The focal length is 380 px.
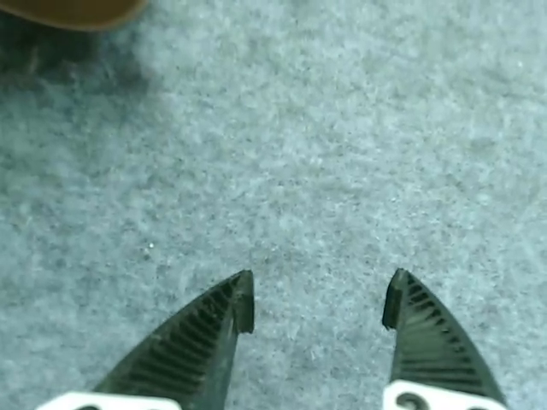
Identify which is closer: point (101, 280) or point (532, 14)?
point (101, 280)

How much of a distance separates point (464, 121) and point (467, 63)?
0.98 inches

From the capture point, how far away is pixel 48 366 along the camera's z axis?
120mm

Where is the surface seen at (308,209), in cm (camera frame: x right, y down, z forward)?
(0.9, 0.1, 13.8)

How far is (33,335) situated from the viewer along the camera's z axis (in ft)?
0.39

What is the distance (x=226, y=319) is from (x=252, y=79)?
0.282ft

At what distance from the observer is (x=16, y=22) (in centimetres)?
13.1

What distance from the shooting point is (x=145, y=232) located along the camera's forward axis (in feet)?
0.42

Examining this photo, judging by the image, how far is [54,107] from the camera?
0.13 meters

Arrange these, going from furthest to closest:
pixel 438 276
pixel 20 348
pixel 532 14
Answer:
1. pixel 532 14
2. pixel 438 276
3. pixel 20 348

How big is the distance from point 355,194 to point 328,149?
1.9cm

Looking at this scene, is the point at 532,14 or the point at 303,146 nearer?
the point at 303,146

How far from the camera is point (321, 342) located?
13.3cm

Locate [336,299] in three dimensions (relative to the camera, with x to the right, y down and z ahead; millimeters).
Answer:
(19, 33, 136)

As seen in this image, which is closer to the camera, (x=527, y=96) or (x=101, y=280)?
(x=101, y=280)

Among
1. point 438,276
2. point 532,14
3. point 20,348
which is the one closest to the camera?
point 20,348

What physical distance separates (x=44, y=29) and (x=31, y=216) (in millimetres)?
65

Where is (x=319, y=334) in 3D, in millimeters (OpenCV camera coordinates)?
(12, 44, 133)

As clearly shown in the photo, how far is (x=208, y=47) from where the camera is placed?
14.0 cm

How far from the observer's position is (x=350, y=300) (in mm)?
136

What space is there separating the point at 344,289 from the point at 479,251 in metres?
0.06

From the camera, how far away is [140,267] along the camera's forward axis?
12.7 centimetres
